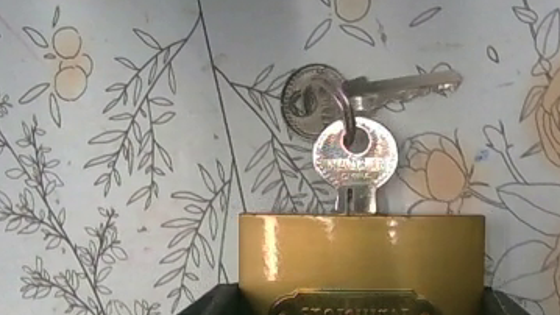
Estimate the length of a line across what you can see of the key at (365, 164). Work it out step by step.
Physical size ≈ 2.0 cm
Opposite edges: (314, 164), (396, 164)
Apparent size = 396 − 314 = 82 px
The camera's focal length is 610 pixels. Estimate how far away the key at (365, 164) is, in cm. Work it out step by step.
Distance = focal length × physical size / apparent size = 610 × 2.0 / 82 = 14.9 cm
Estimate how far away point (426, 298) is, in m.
0.138
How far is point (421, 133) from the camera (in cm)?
15.3
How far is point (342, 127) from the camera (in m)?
0.150
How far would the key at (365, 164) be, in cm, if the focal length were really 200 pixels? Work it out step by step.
Distance = focal length × physical size / apparent size = 200 × 2.0 / 82 = 4.9 cm
